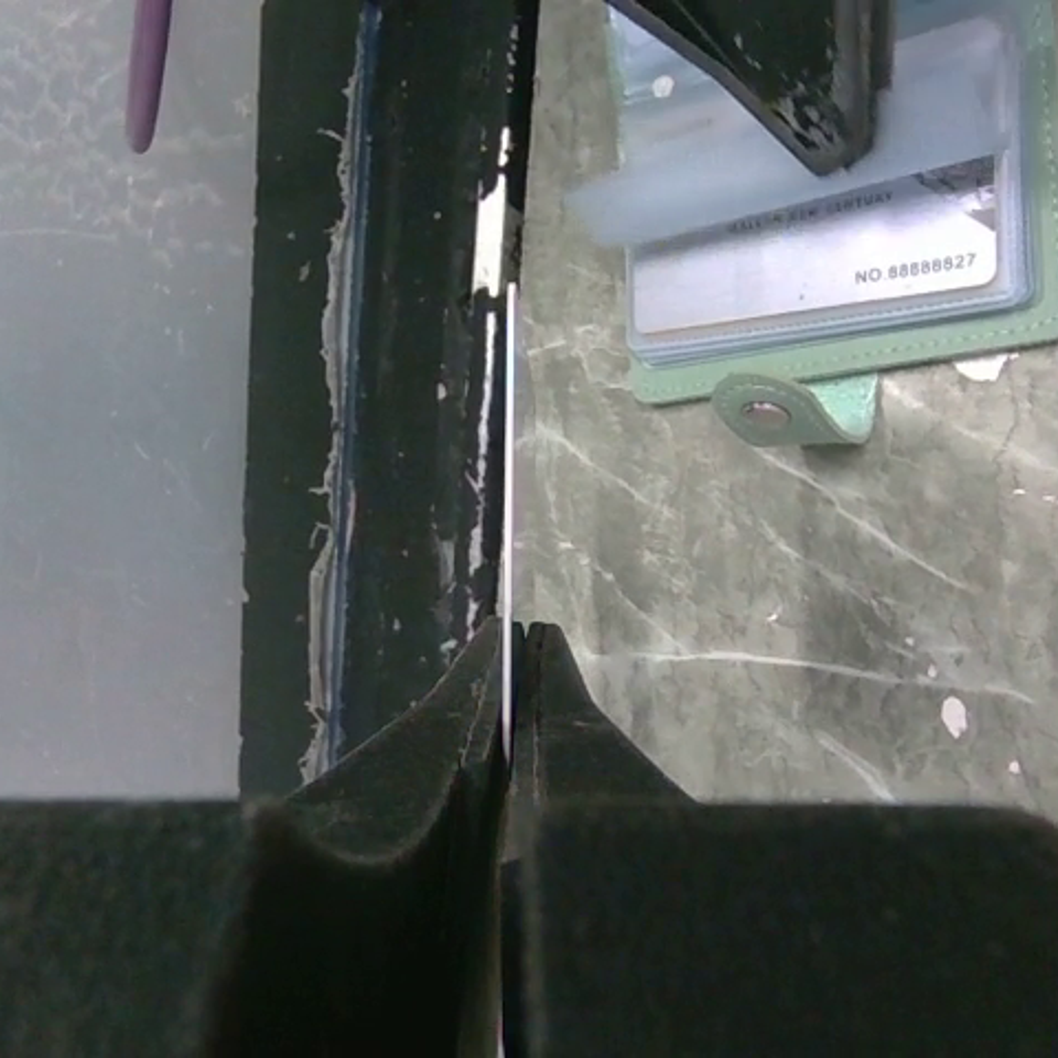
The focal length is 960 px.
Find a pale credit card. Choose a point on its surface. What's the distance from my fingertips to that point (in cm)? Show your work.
Where the fingertips would meet: pixel (520, 645), depth ≈ 14.9 cm
Pale credit card: pixel (900, 241), depth ≈ 20.5 cm
Ahead = object depth − fingertip depth = 20.5 − 14.9 = 5.6 cm
Right of the fingertips ≈ 8.0 cm
Down from the fingertips ≈ -8.0 cm
Total distance = √(ahead² + right² + down²) = √(5.6² + 8.0² + (-8.0)²) = 12.6 cm
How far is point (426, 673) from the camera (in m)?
0.31
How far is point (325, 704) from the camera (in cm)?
33.5
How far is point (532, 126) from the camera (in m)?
0.27
